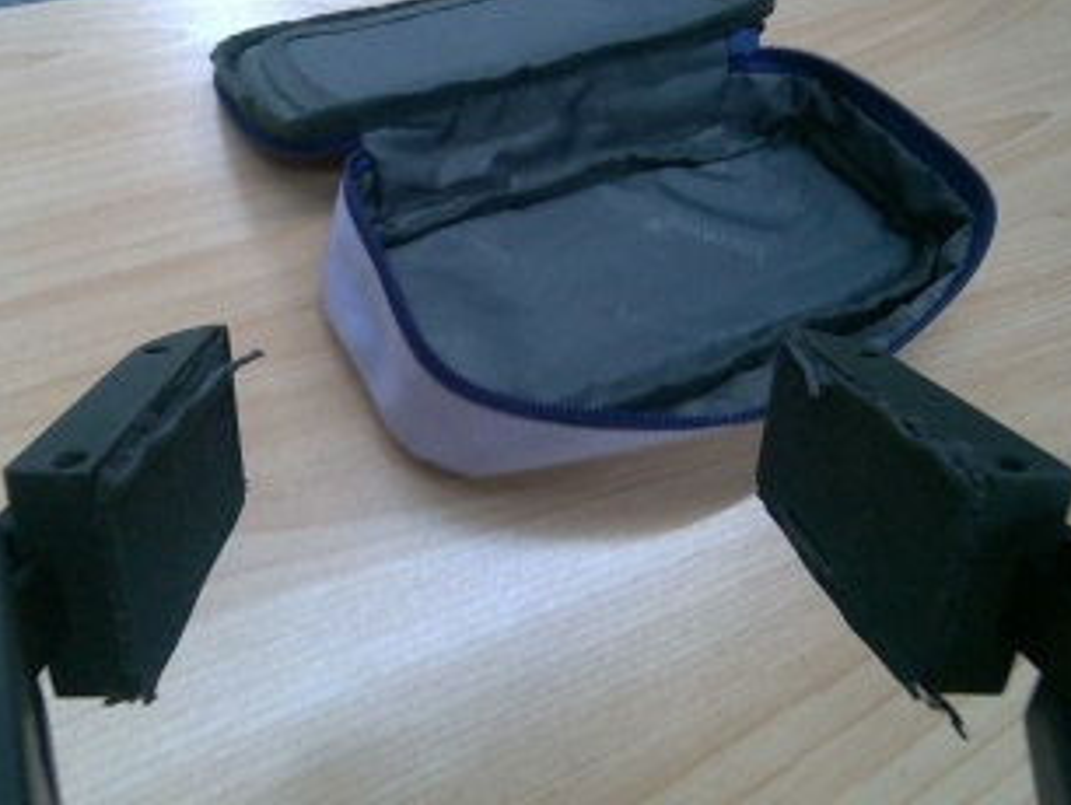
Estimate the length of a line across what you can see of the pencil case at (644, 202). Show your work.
Real size ~ 21.6 cm
Endpoints: (328, 259), (952, 148)
Size in the image = sqrt((952 - 328)**2 + (259 - 148)**2) = 634 px
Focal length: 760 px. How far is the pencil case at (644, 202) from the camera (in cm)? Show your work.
Distance from the camera = focal length * real size / size in the image = 760 * 21.6 / 634 = 25.9 cm
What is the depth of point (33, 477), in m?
0.070
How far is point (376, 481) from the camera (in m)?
0.220
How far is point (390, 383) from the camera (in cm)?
21.3
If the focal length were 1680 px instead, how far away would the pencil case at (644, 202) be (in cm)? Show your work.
Distance from the camera = focal length * real size / size in the image = 1680 * 21.6 / 634 = 57.2 cm
